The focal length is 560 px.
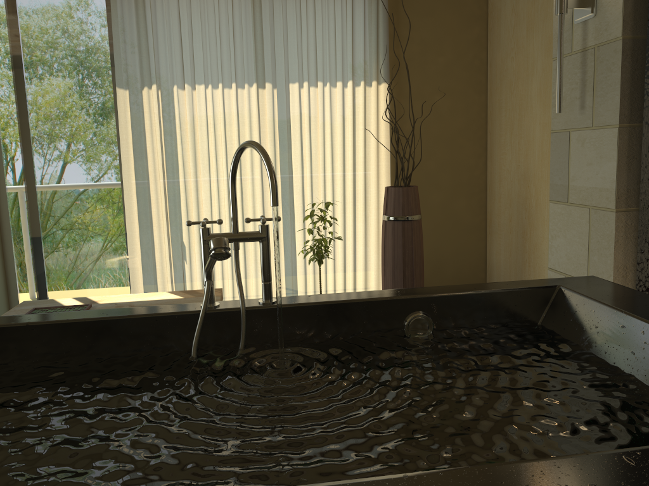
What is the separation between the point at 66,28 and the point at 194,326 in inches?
113

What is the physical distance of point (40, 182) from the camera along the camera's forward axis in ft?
12.1

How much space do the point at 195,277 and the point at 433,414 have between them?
2784mm

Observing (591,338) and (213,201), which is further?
(213,201)

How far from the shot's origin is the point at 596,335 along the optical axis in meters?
1.46

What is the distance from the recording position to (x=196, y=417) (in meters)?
1.17

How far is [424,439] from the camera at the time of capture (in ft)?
3.40

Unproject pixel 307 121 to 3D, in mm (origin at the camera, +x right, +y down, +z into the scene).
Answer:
(-114, -744, 3688)

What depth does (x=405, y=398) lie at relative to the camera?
122 centimetres

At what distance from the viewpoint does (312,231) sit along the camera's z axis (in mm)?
3114

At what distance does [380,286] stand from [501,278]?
816 mm

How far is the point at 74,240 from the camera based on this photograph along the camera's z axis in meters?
3.77

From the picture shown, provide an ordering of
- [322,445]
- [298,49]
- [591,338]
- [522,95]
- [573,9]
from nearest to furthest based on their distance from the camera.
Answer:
1. [322,445]
2. [591,338]
3. [573,9]
4. [522,95]
5. [298,49]

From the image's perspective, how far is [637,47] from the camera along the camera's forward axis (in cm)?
201

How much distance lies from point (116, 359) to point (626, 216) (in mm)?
1826

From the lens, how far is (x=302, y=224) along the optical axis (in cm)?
377

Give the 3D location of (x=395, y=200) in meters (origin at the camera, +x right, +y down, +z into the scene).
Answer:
(0.39, -0.19, 3.08)

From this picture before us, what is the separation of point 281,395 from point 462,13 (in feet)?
10.7

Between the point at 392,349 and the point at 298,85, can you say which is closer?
the point at 392,349

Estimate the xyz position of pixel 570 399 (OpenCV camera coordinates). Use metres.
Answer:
(0.52, 0.35, 1.18)

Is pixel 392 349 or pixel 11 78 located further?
pixel 11 78

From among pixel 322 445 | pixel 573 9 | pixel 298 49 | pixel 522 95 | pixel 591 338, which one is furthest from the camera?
pixel 298 49

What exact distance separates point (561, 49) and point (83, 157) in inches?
116
